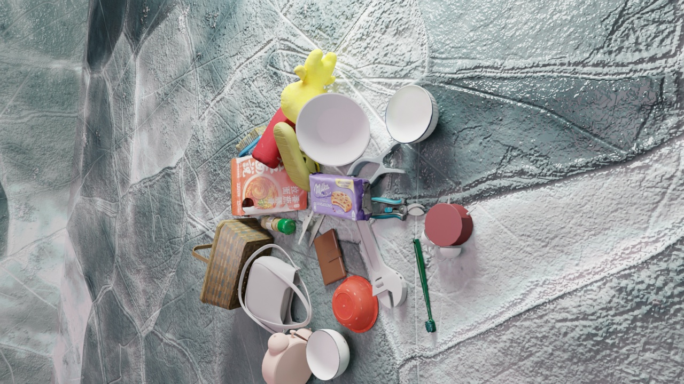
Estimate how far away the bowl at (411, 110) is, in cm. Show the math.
Opposite edges: (411, 84), (411, 143)
True size ≈ 12.0 cm
Size in pixels = 143 - 84 = 59 px
Focal length ≈ 490 px
Distance = focal length · true size / size in pixels = 490 · 12.0 / 59 = 99.7 cm
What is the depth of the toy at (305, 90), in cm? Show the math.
Opposite edges: (335, 53), (281, 109)
True size ≈ 18.7 cm
Size in pixels = √((335 - 281)² + (109 - 53)²) = 78 px
Distance = focal length · true size / size in pixels = 490 · 18.7 / 78 = 117.5 cm
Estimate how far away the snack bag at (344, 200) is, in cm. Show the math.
Opposite edges: (309, 195), (371, 202)
True size ≈ 14.3 cm
Size in pixels = √((371 - 309)² + (202 - 195)²) = 62 px
Distance = focal length · true size / size in pixels = 490 · 14.3 / 62 = 113.0 cm
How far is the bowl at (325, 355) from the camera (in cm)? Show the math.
Opposite edges: (327, 329), (327, 380)
True size ≈ 12.0 cm
Size in pixels = 380 - 329 = 51 px
Distance = focal length · true size / size in pixels = 490 · 12.0 / 51 = 115.3 cm
